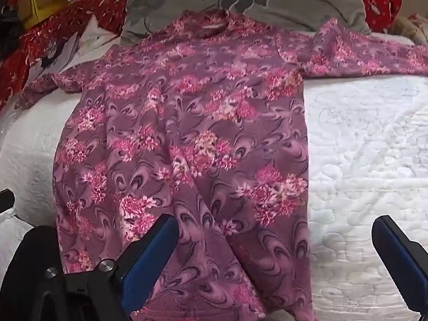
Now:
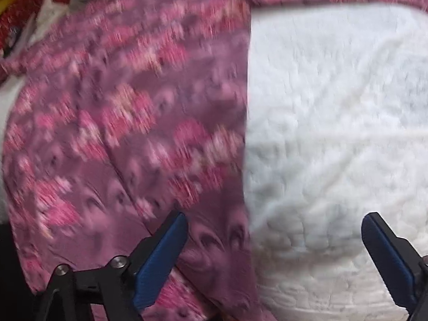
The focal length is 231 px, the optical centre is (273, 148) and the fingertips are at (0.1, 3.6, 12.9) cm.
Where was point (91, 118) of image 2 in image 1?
[179, 152]
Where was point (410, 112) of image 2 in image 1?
[419, 167]
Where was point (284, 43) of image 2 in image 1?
[329, 110]
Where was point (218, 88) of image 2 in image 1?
[287, 145]
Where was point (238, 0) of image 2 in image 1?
[294, 73]
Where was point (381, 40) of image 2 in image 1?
[400, 110]
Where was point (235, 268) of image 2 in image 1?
[298, 272]
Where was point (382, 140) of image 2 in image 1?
[399, 186]
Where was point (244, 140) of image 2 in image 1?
[308, 184]
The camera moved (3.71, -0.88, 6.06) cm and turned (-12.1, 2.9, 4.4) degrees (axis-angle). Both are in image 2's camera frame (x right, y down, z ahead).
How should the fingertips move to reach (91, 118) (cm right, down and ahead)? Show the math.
In image 1: (179, 152)
Lens distortion: too large to triangulate
Depth by eye ≈ 13.5 cm
Right of the camera ≈ -13.9 cm
Down from the camera ≈ -2.3 cm
Offset = (right, down, depth) - fingertips = (-13.9, -2.3, 13.5) - (0.1, 3.6, 12.9) = (-14.0, -5.9, 0.6) cm
Is that point where the fingertips would close? no
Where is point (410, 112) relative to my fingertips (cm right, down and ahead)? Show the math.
In image 1: (419, 167)
Lens distortion: too large to triangulate
Depth by eye ≈ 14.8 cm
Right of the camera ≈ 10.2 cm
Down from the camera ≈ -2.6 cm
Offset = (right, down, depth) - fingertips = (10.2, -2.6, 14.8) - (0.1, 3.6, 12.9) = (10.1, -6.2, 1.9) cm
Is that point where the fingertips would close? no
